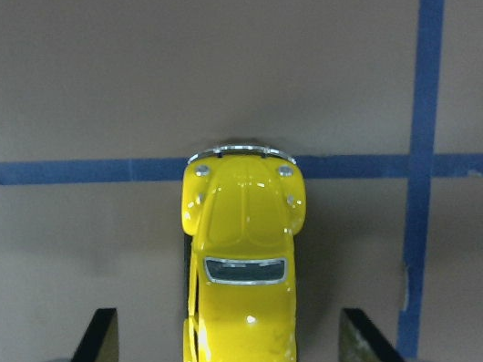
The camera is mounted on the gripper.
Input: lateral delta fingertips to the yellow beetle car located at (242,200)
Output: 0.6cm right
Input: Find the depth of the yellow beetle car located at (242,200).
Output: 15.5cm
